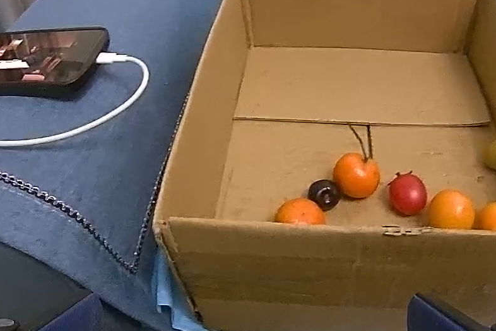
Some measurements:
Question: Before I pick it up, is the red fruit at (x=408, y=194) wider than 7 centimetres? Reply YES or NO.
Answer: NO

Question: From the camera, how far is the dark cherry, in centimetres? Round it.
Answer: 37

